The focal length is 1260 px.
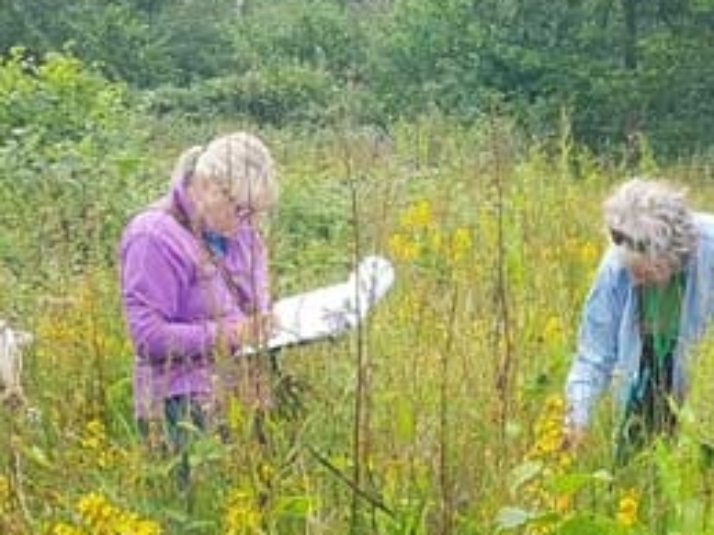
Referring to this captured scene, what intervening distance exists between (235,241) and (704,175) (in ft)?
23.8

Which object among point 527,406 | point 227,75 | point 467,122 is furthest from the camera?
point 227,75

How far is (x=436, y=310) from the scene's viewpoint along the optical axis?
8.73ft

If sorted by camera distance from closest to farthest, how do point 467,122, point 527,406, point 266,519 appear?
point 266,519, point 527,406, point 467,122

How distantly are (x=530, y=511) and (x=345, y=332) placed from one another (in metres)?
0.56

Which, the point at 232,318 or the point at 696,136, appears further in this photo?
the point at 696,136

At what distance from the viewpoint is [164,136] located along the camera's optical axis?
8.85 meters

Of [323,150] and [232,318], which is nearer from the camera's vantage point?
[232,318]

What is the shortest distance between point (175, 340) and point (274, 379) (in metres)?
0.94

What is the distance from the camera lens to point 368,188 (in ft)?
11.2

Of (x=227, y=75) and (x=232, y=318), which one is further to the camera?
(x=227, y=75)

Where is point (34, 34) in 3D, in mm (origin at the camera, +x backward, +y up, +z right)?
(-20148, 3496, -4765)

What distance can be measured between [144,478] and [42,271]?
1.17 meters

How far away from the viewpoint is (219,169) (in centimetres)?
332

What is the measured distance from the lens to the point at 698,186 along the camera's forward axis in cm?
896

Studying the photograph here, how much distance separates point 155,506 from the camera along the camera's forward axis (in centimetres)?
211

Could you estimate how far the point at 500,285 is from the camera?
7.26 feet

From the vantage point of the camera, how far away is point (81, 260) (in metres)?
3.61

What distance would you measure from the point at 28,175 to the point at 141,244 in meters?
4.05

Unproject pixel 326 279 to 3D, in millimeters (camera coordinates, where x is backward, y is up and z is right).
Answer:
(-5232, -52, -115)

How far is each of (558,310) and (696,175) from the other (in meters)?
5.85

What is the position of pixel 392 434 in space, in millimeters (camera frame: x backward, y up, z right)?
(-2197, -290, 64)

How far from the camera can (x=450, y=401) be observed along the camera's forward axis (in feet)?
7.37
